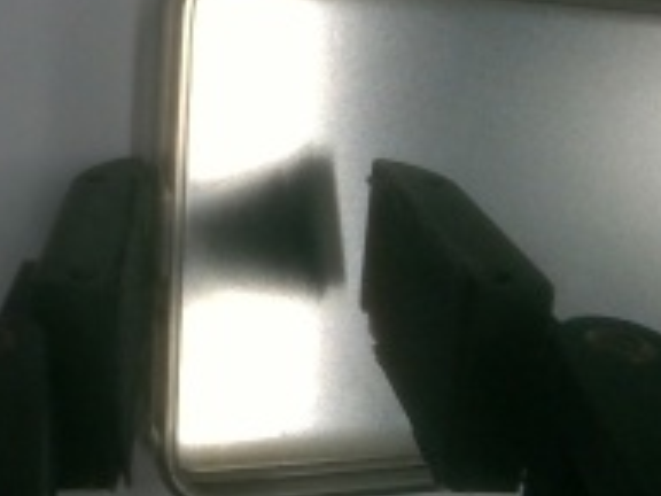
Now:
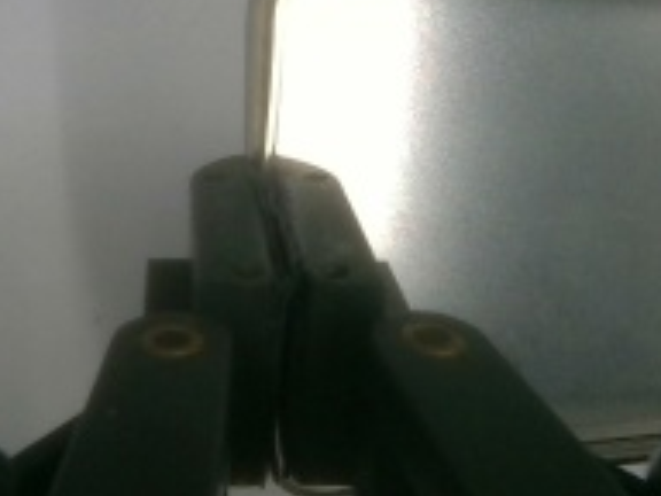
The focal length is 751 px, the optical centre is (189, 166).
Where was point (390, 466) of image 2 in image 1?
on the gripper
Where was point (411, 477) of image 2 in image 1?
on the gripper
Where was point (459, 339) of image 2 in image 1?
on the gripper
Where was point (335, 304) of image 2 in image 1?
on the gripper
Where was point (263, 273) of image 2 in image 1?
on the gripper
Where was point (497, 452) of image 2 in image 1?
on the gripper
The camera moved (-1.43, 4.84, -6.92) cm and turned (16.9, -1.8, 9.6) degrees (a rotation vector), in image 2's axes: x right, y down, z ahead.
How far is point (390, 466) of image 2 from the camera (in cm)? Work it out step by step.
Match in image 1: it moves with the camera, so can't triangulate
Estimated depth ≈ 6.4 cm
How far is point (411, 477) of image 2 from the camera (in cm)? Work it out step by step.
Match in image 1: it moves with the camera, so can't triangulate
Estimated depth ≈ 5.9 cm
